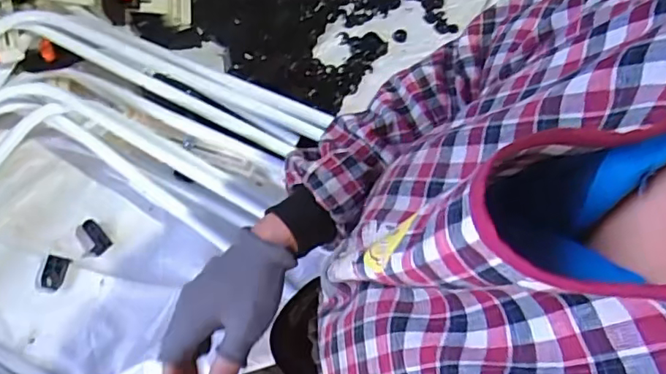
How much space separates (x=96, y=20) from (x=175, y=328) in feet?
1.53

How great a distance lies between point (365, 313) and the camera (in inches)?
11.28

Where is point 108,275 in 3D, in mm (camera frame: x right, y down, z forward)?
(-269, 106, 658)

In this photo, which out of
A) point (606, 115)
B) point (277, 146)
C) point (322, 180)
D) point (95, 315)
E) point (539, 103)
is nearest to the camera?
point (606, 115)

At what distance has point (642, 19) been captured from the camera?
9.38 inches

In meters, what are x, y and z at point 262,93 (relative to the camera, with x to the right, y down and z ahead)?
(-0.090, -0.118, 0.703)

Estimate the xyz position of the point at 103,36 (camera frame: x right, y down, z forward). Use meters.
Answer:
(-0.287, -0.188, 0.683)

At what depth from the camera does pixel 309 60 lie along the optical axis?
32.89 inches

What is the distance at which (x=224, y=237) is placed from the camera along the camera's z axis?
68.5cm

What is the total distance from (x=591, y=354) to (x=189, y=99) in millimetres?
600

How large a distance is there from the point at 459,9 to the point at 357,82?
0.23 m

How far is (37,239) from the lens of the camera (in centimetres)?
66.7

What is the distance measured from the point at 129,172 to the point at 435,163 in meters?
0.49

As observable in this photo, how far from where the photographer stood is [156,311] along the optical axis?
0.66 metres

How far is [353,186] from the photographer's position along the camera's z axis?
0.42 meters

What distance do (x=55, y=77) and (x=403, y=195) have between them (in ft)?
1.97

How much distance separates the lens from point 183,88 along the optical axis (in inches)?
27.86

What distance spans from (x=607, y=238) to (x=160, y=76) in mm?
600

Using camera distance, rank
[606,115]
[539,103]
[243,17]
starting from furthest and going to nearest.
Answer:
[243,17] → [539,103] → [606,115]

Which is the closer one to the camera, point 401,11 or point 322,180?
point 322,180

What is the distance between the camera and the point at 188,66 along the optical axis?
702 millimetres

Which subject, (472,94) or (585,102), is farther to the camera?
(472,94)

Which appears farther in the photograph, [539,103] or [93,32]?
[93,32]
